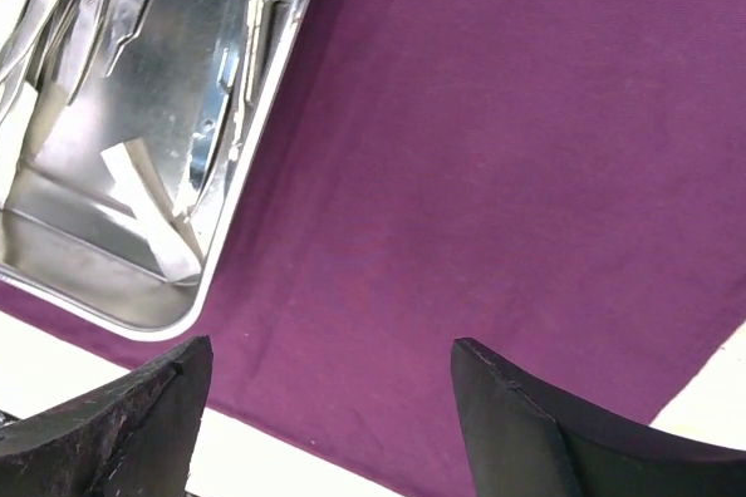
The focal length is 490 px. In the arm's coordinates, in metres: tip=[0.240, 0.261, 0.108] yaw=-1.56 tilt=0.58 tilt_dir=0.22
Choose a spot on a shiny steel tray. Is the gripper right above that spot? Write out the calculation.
Shiny steel tray: at (65, 241)
Where the gripper would land: (360, 261)
Gap right in the image: about -0.153 m
Gap up in the image: about 0.004 m
Image right, in the arm's axes = (cos(yaw), sin(yaw)) = (cos(-1.56), sin(-1.56)) = (0.011, -1.000)
Image up, in the arm's axes = (-sin(yaw), cos(yaw)) = (1.000, 0.011)
Move = gap right * image right + gap up * image up = -0.153 * (0.011, -1.000) + 0.004 * (1.000, 0.011) = (0.002, 0.153) m
New position = tip + move = (0.240, 0.261) + (0.002, 0.153) = (0.242, 0.414) m
Distance to move = sqrt(0.002^2 + 0.153^2) = 0.153 m
Lined up (within 0.02 m)? 0.153 >= 0.02, so no
